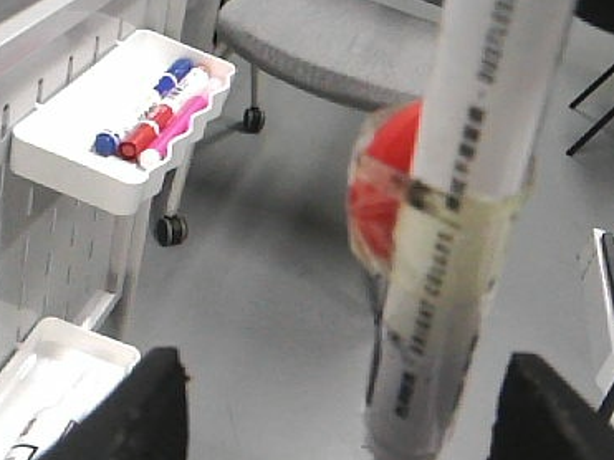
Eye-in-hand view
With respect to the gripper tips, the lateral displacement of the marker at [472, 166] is 0.6 inches to the right.
